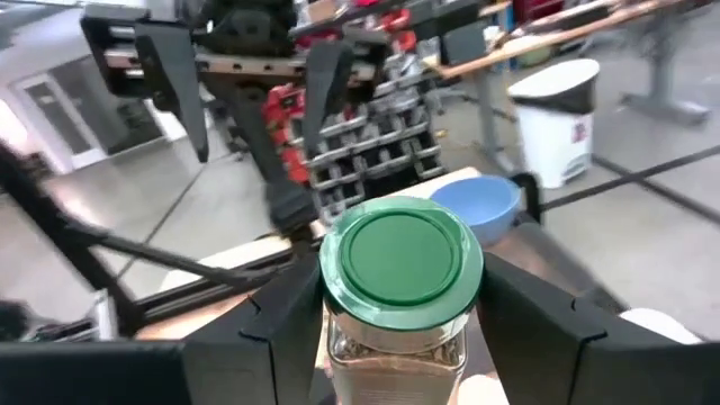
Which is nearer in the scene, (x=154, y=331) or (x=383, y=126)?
(x=154, y=331)

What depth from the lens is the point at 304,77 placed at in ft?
0.827

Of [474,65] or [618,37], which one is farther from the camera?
[618,37]

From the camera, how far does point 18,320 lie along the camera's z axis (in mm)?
699

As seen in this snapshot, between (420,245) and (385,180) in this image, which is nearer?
(420,245)

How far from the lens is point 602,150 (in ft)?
7.542

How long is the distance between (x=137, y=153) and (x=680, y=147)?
5.948 meters

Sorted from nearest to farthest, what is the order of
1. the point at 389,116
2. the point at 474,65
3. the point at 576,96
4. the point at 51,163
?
the point at 576,96 → the point at 474,65 → the point at 389,116 → the point at 51,163

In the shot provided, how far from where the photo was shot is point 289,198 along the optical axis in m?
0.627

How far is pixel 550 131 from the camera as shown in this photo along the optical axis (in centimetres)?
193.1

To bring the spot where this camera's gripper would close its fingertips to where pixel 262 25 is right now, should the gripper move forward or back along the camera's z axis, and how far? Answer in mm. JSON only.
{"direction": "forward", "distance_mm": 122}

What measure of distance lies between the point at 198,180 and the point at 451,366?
451.7cm

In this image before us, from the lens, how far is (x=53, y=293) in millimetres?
2747

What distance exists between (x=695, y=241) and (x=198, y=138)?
198.0cm

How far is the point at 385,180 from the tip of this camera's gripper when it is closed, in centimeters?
228.8

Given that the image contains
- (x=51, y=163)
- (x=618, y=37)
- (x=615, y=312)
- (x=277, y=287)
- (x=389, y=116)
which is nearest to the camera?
(x=277, y=287)

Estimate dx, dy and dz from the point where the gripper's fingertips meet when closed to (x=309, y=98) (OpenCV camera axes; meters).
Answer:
(-0.042, -0.084, 0.114)

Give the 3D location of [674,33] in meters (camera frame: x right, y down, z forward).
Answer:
(1.841, -1.010, 2.118)

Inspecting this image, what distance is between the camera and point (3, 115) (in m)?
4.309

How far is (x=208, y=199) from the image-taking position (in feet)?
11.674

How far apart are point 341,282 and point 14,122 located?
239.04 inches

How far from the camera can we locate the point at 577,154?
6.664 ft

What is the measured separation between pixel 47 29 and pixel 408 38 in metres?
4.549

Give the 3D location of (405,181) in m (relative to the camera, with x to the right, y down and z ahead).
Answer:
(0.289, -0.151, 2.394)

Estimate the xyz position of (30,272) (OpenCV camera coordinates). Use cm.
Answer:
(-294.1, 60.6, 319.4)

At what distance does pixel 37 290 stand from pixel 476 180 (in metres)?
3.637

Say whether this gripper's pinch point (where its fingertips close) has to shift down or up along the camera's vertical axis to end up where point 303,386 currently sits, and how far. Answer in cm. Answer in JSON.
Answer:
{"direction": "down", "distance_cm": 2.1}
